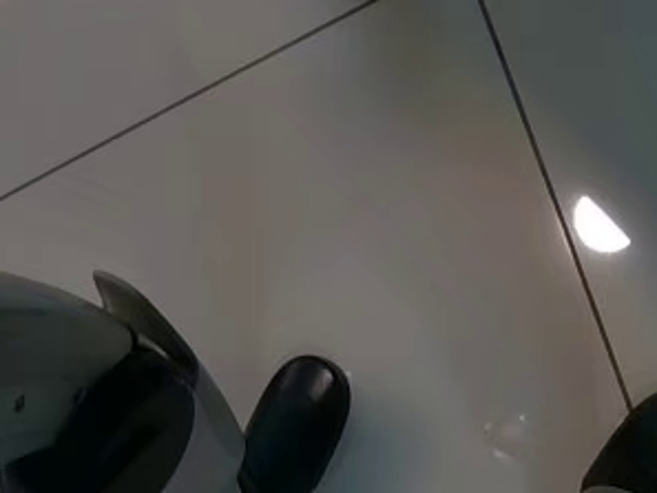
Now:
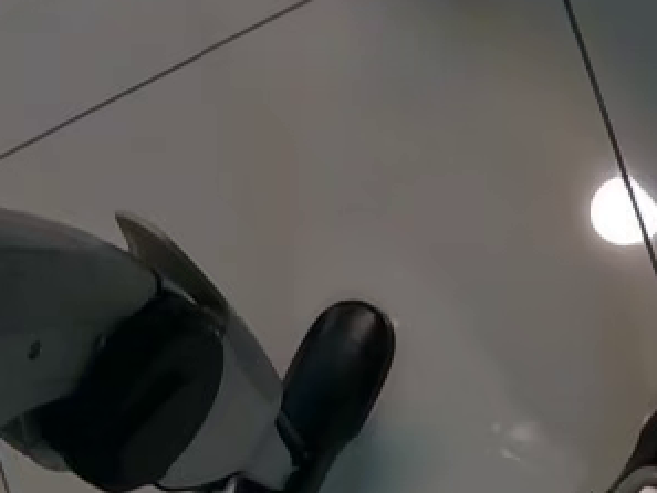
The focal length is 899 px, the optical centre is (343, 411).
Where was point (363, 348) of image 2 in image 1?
[319, 404]
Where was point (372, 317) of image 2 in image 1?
[328, 373]
